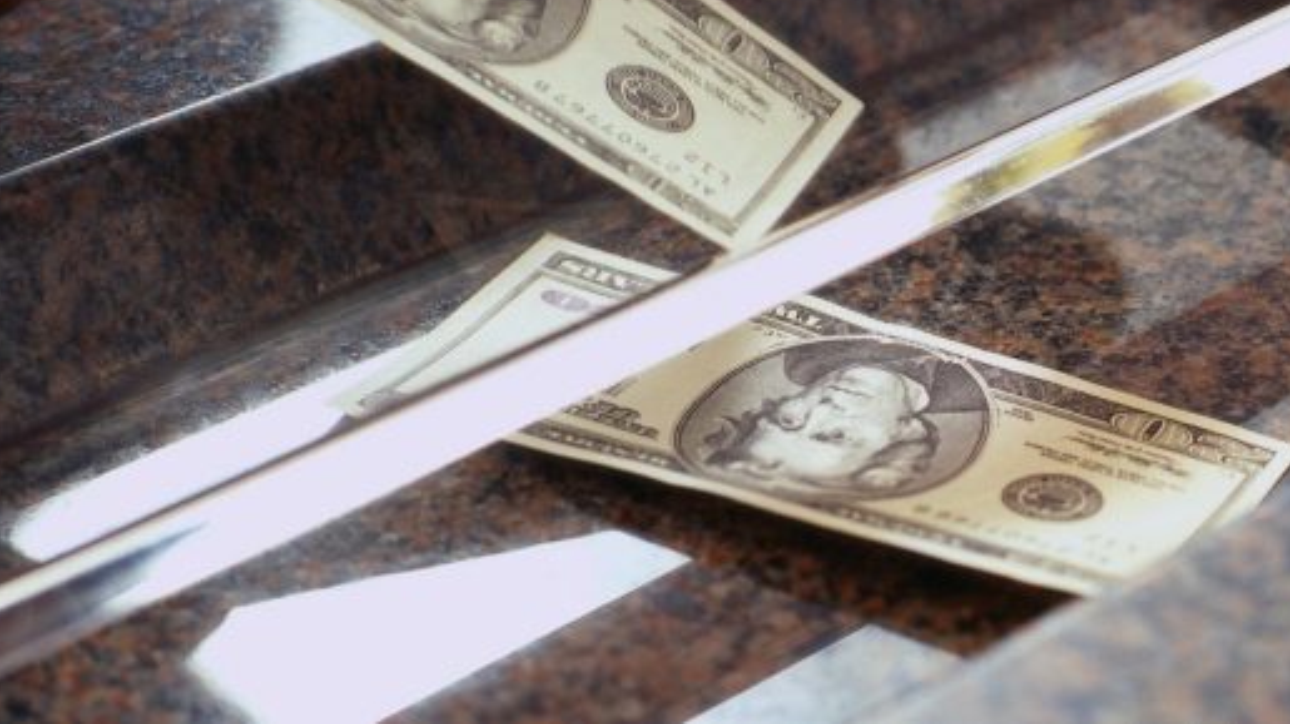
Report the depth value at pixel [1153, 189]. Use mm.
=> 709 millimeters.
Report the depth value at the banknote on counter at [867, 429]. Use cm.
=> 62.6 centimeters.
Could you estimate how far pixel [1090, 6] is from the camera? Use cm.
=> 75.4 centimeters.
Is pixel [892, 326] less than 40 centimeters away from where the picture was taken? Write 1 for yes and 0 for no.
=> 0
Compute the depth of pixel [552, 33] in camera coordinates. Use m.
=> 0.677 meters.
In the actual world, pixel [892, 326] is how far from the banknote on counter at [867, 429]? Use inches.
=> 1.3 inches.
